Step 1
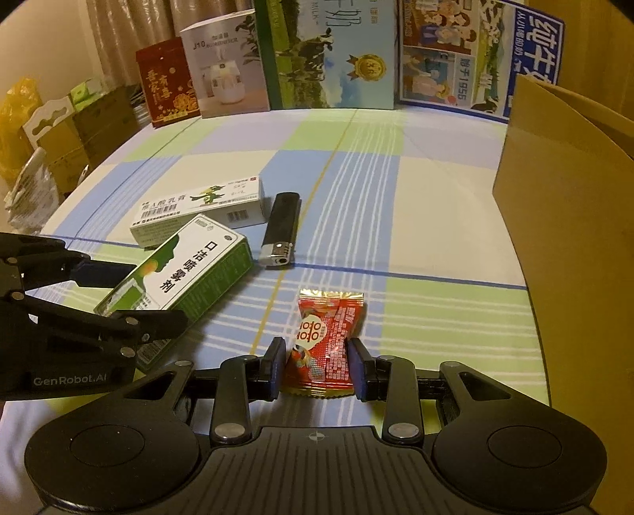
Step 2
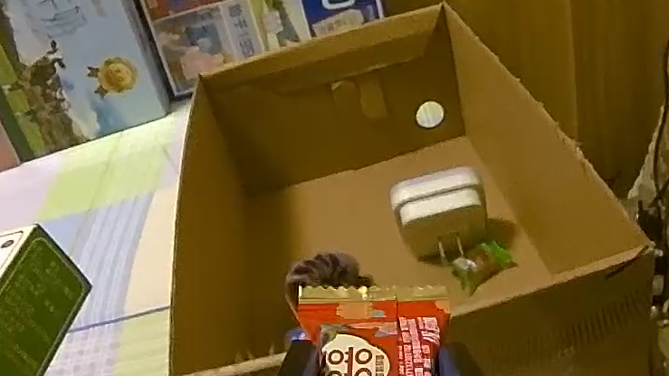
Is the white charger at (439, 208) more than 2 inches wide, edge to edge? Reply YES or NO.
YES
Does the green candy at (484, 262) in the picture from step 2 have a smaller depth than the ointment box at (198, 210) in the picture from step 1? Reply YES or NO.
NO
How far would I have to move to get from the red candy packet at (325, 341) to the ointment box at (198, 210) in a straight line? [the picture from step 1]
Approximately 6.2 inches
